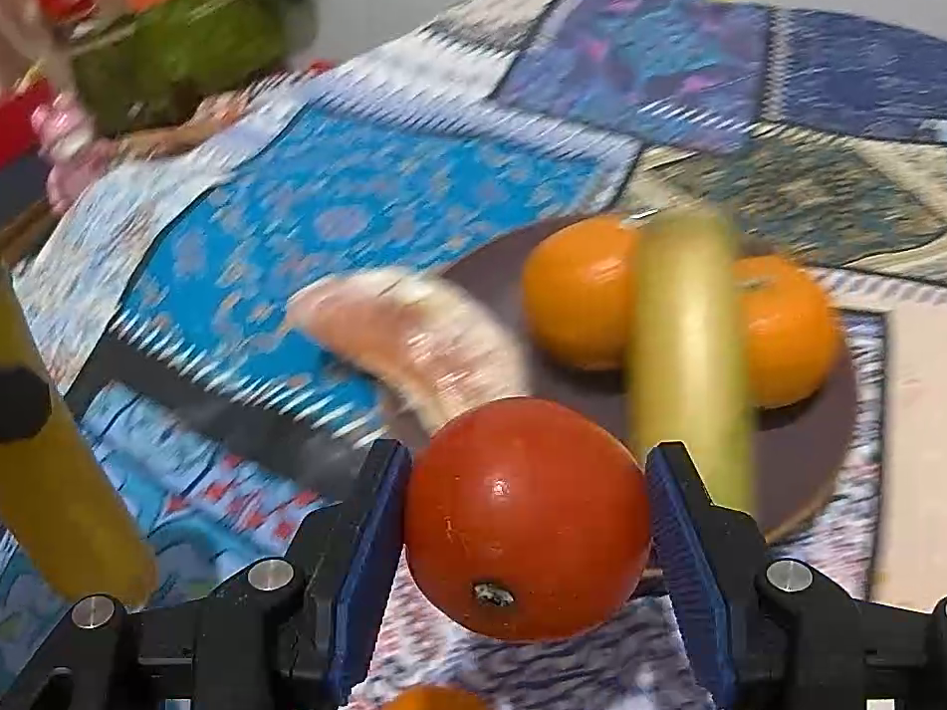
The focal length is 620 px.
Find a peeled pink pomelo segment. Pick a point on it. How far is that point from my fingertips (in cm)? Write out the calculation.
Where the fingertips would meet: at (528, 480), depth ~ 12.9 cm
Peeled pink pomelo segment: at (423, 339), depth ~ 24.5 cm
Forward = object depth - fingertip depth = 24.5 - 12.9 = 11.6 cm
Right of the fingertips ~ -4.1 cm
Down from the fingertips ~ -2.5 cm
Distance = sqrt(forward**2 + right**2 + down**2) = sqrt(11.6**2 + (-4.1)**2 + (-2.5)**2) = 12.6 cm
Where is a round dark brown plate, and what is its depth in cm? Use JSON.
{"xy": [822, 448], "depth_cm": 20.3}
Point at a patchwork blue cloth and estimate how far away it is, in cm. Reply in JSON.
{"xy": [344, 189], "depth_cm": 37.7}
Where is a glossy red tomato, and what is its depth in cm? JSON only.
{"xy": [528, 518], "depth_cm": 9.9}
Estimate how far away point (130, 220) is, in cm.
33.5
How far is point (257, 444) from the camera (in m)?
0.25
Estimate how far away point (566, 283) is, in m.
0.23
